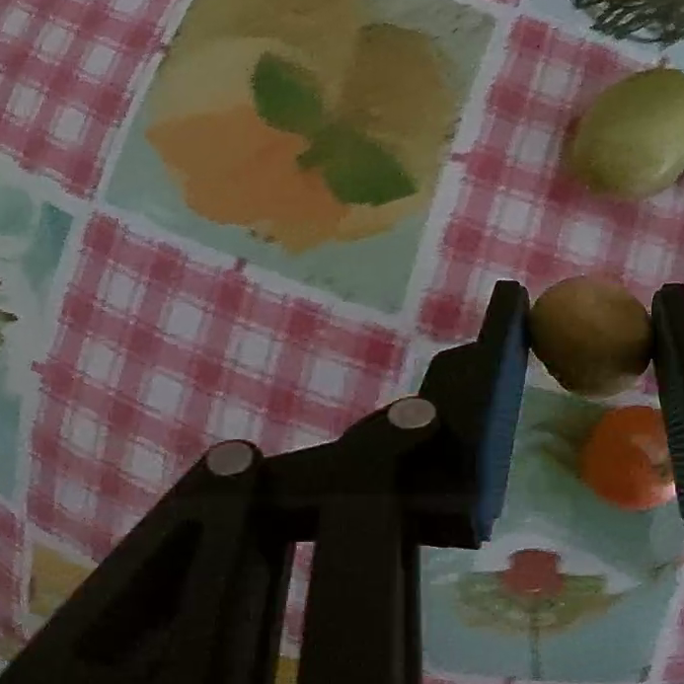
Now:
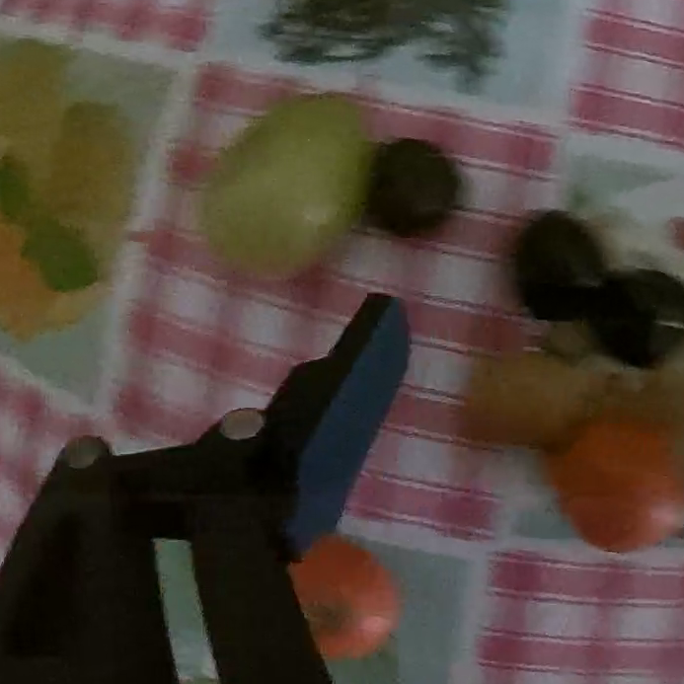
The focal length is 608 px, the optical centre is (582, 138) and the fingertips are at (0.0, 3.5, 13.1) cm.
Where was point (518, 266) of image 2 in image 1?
out of view
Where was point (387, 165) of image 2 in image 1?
out of view
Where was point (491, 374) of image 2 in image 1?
out of view
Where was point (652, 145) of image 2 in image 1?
out of view
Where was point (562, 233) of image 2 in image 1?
out of view
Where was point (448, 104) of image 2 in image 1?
out of view
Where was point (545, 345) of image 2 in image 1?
out of view
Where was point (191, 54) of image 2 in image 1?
[508, 5]
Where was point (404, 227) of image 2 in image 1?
out of view
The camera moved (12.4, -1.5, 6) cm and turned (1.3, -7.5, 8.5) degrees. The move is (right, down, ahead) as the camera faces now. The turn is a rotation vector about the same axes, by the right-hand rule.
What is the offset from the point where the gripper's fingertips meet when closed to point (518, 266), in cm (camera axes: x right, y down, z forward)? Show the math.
In image 1: out of view, so can't triangulate
Depth by eye: about 15.1 cm
Right of the camera = (x - centre x) * depth / focal length = (518 - 582) * 15.1 / 608 = -1.6 cm
Down from the camera = (y - centre y) * depth / focal length = (266 - 138) * 15.1 / 608 = 3.2 cm
Offset = (right, down, depth) - fingertips = (-1.6, 3.2, 15.1) - (0.0, 3.5, 13.1) = (-1.6, -0.3, 2.0) cm
Would the fingertips close on that exact spot? no
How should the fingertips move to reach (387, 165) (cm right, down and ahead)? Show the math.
In image 1: out of view, so can't triangulate
Depth by eye: about 15.2 cm
Right of the camera: about -5.1 cm
Down from the camera: about 0.7 cm
Offset = (right, down, depth) - fingertips = (-5.1, 0.7, 15.2) - (0.0, 3.5, 13.1) = (-5.1, -2.8, 2.1) cm
Would the fingertips close on that exact spot? no
